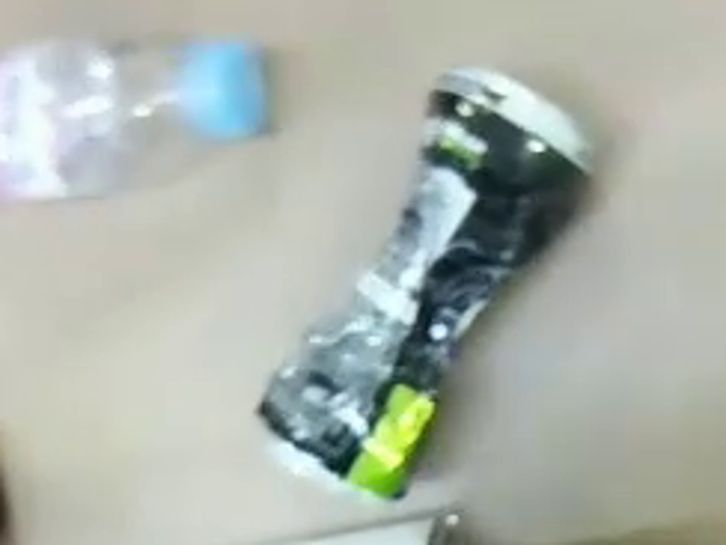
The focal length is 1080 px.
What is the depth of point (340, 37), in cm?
36.6
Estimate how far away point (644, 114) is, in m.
0.337
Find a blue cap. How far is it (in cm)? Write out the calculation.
Position in the image: (221, 69)
Opposite edges: (221, 43), (221, 138)
Apparent span = 138 - 43 = 95 px
True span ≈ 3.2 cm
Depth = focal length · true span / apparent span = 1080 · 3.2 / 95 = 36.4 cm
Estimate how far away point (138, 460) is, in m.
0.397
